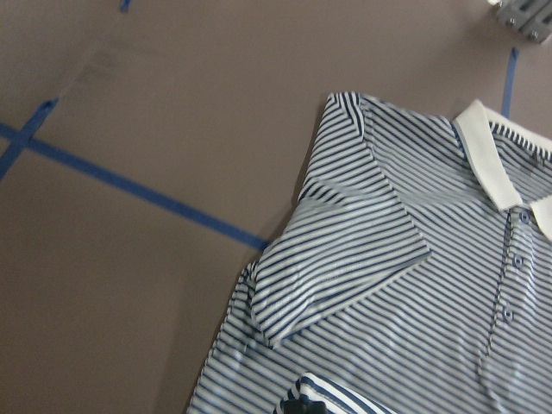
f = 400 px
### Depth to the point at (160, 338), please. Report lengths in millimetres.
Around 273 mm.

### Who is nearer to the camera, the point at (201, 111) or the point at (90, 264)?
It's the point at (90, 264).

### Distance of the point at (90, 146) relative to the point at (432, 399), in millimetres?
Looks like 325 mm.

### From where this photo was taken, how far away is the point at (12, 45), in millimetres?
Approximately 327 mm.

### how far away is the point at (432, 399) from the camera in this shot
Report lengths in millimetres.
It's 301 mm away.

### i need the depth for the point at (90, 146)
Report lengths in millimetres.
That's 312 mm.

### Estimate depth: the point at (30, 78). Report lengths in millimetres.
Roughly 320 mm from the viewpoint.

